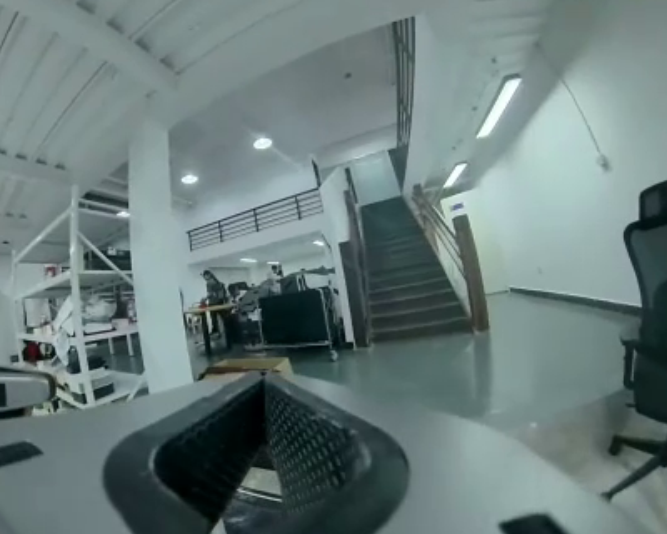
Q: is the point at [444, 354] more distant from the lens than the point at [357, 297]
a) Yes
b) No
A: b
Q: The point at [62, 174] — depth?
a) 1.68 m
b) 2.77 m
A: a
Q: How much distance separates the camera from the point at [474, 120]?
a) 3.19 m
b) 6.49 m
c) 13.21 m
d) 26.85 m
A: a
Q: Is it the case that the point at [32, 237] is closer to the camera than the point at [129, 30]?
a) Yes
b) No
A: b
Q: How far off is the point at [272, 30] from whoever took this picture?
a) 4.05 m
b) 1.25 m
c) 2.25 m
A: b
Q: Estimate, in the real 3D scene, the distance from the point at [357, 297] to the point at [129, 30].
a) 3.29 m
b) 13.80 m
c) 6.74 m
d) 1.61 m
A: a
